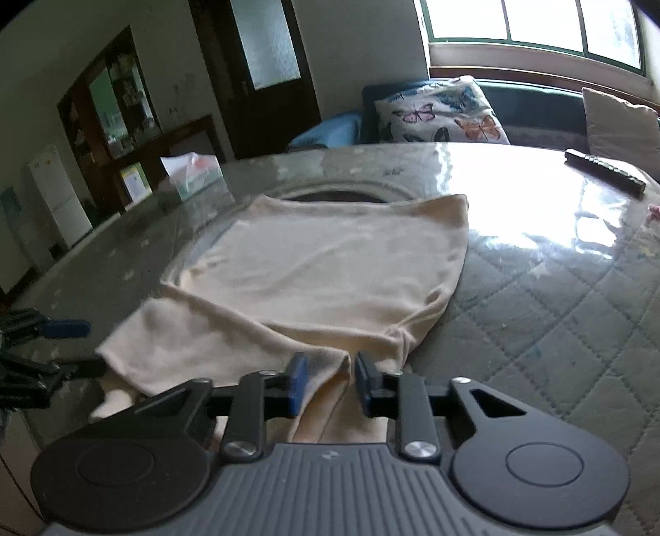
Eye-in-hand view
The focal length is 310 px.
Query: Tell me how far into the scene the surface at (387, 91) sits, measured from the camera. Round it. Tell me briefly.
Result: Around 1.54 metres.
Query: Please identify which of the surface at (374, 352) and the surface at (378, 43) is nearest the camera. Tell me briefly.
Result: The surface at (374, 352) is the nearer one.
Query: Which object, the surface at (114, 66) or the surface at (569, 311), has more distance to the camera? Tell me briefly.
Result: It would be the surface at (114, 66).
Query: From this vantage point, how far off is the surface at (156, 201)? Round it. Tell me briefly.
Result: Close to 0.64 metres.
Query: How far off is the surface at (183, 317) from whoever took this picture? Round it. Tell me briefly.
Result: The camera is 0.23 metres from the surface at (183, 317).
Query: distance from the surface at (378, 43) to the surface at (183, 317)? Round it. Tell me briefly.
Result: My estimate is 2.00 metres.
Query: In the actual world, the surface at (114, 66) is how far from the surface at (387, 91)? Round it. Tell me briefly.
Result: Roughly 2.96 metres in a straight line.
